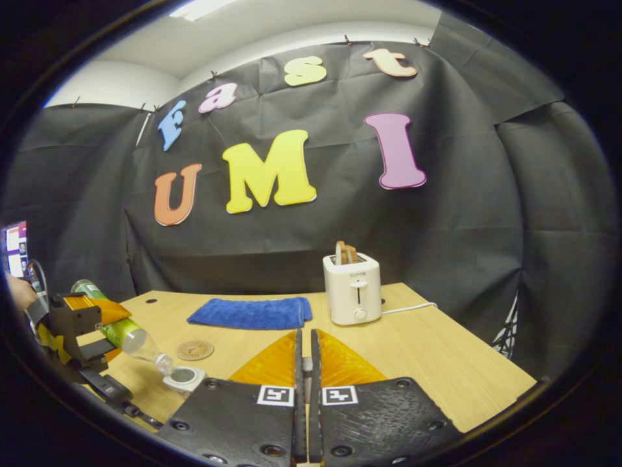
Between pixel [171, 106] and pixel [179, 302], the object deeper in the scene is pixel [171, 106].
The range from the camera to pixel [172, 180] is 32 inches.
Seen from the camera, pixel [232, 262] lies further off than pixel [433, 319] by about 14 inches.
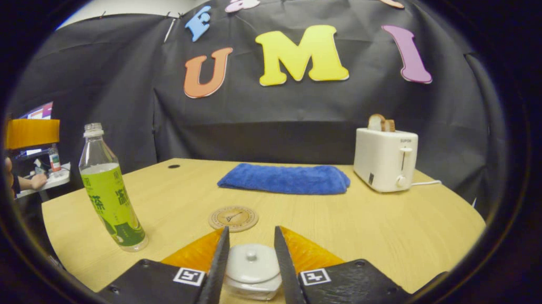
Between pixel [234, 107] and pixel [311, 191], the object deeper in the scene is pixel [234, 107].
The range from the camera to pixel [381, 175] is 13 inches.
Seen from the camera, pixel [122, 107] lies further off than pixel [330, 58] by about 5 inches.
